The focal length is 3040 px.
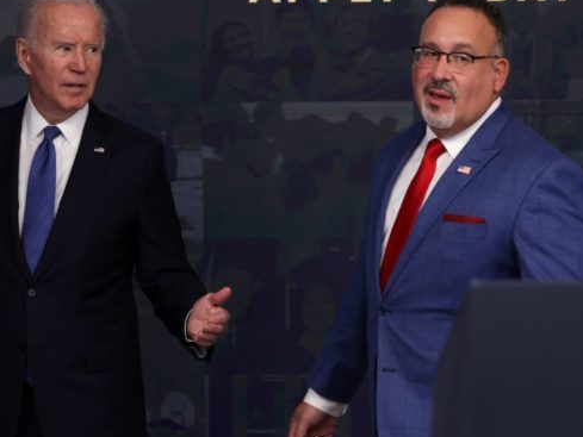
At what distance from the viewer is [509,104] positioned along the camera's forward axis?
32.3 ft

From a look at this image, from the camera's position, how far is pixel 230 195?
9.97m

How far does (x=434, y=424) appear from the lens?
4551 millimetres

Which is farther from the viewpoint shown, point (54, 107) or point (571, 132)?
point (571, 132)

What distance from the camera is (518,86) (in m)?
9.86

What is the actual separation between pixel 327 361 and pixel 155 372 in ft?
9.38

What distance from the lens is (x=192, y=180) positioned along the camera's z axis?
9.98m

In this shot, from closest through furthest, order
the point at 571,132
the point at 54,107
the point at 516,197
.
the point at 516,197, the point at 54,107, the point at 571,132

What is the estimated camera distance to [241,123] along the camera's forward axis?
994 cm

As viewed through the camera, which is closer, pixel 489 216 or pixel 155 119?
pixel 489 216

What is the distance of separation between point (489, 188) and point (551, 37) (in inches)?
132

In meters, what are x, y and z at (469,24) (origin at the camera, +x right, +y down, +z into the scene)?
(0.40, -0.44, 6.82)

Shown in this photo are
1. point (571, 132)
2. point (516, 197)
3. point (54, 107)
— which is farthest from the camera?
point (571, 132)

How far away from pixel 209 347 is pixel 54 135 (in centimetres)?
70

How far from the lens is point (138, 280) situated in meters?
7.78

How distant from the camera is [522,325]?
13.6 feet

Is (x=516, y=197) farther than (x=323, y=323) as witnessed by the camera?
No

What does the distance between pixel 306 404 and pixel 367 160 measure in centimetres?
290

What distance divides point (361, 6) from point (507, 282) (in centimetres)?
580

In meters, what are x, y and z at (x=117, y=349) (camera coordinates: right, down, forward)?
(-0.43, 0.33, 7.55)

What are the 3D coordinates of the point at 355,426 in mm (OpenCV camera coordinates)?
(213, 689, 10039)

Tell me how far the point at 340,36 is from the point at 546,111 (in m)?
0.71

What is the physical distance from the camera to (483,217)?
21.6 ft
